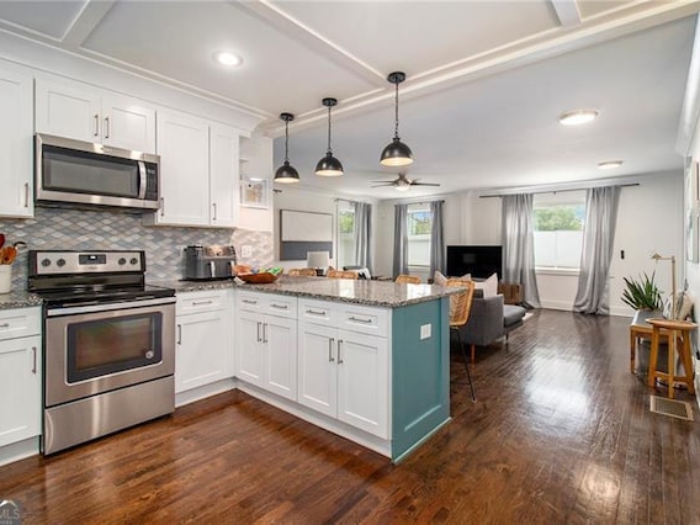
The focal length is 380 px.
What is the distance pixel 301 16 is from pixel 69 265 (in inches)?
89.9

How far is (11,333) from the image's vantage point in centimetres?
209

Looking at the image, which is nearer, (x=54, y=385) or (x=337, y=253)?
(x=54, y=385)

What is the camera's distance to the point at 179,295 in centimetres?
282

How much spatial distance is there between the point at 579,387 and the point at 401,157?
8.49ft

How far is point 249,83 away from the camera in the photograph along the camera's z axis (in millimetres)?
2950

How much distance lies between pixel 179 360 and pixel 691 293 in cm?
465

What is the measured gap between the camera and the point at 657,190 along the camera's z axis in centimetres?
664

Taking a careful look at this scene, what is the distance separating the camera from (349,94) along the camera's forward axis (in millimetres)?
3173

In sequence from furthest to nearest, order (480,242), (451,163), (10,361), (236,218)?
1. (480,242)
2. (451,163)
3. (236,218)
4. (10,361)

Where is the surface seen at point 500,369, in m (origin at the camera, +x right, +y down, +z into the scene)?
(1.54, 1.09, 3.91)

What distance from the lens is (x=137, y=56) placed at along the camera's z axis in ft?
8.35

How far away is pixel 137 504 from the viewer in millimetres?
1784

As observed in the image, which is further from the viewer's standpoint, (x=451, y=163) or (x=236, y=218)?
(x=451, y=163)

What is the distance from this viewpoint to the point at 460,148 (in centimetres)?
489

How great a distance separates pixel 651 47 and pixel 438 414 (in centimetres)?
276

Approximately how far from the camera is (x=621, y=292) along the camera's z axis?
23.0 feet

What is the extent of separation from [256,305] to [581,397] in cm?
277

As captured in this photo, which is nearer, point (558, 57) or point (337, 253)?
point (558, 57)

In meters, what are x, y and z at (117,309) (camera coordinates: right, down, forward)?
(-1.53, 0.31, 2.44)

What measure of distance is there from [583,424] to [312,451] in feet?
6.26

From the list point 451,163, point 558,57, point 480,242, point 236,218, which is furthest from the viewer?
point 480,242

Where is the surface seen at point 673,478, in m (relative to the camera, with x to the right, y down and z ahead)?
(1.73, 1.16, 2.08)
